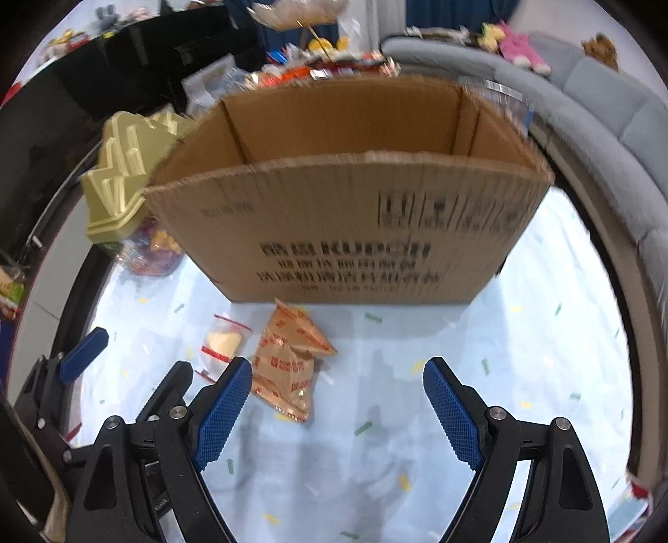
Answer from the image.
what's the real distance the open cardboard box located at (x=342, y=217) to the yellow snack located at (x=223, y=343) 15.9 cm
How far is the open cardboard box located at (x=342, y=217) from me, looking through this camera? 12.7 cm
Does the orange-brown packet located at (x=292, y=359) fall at a range of less than 7 cm from the camera? (Y/N) N
In this picture, how far from the camera is point (x=480, y=213)? 11.4 cm
Can you tell how much farther the camera is from the yellow snack located at (x=223, y=343) than from point (x=289, y=271)? 3.2 cm
depth from camera for point (x=337, y=170) 10.1 cm
the depth at point (x=473, y=331)? 20.5 cm
